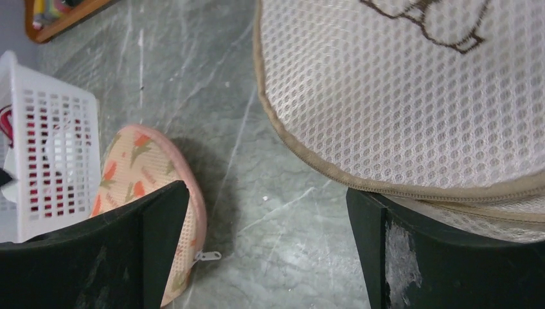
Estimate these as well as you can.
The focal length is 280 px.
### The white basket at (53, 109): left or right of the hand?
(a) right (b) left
b

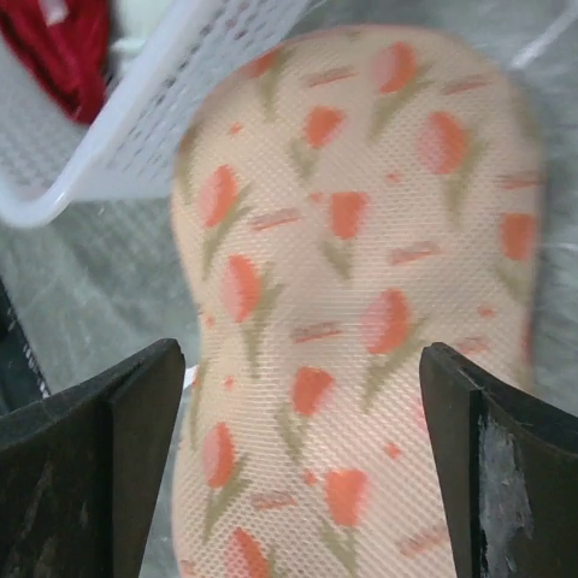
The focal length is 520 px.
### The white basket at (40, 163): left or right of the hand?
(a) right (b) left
b

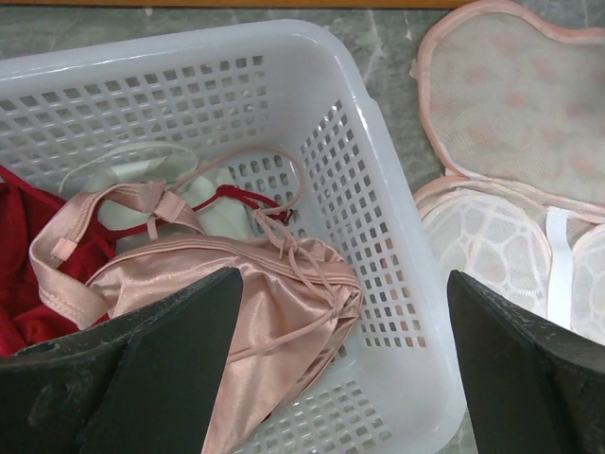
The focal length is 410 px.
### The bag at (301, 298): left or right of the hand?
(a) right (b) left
b

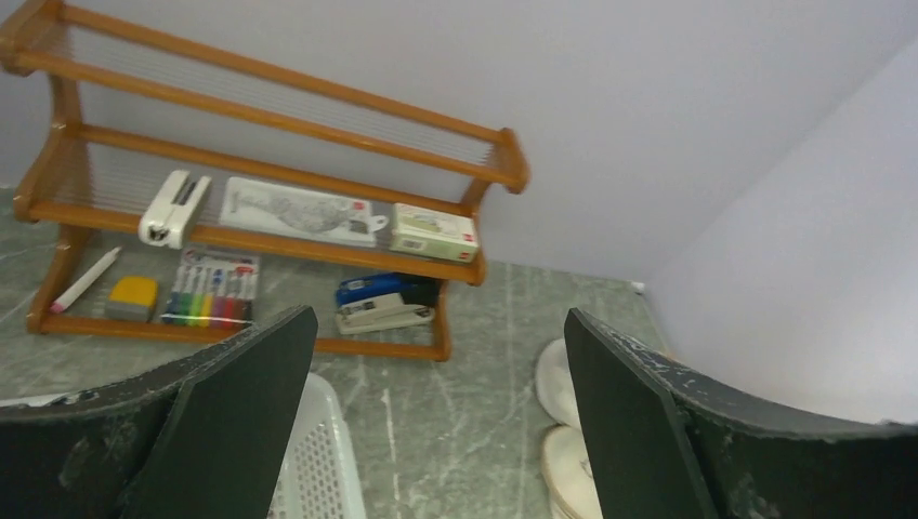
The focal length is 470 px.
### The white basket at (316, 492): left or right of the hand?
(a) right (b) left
b

